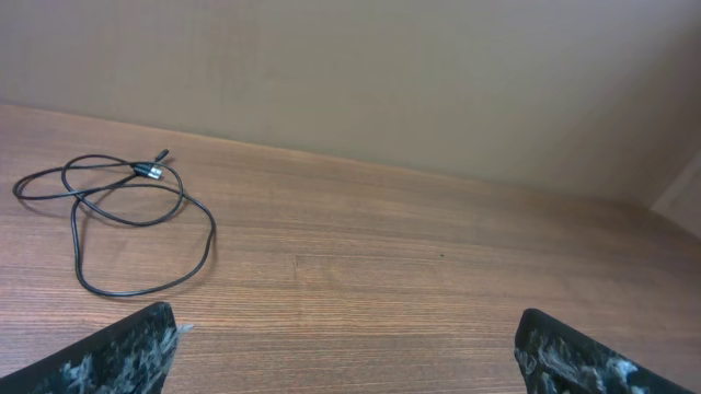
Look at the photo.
The surface at 643,55 to the surface at 313,164, how far? 651 mm
Guess how far the surface at 666,31 is from the lens. 643 mm
Is the surface at 551,333 or is the surface at 487,152 the farther one from the camera? the surface at 487,152
Find the distance between the surface at 383,198 and the camera. 555 mm
At what distance from the camera does the surface at 313,164 appear? 594 mm
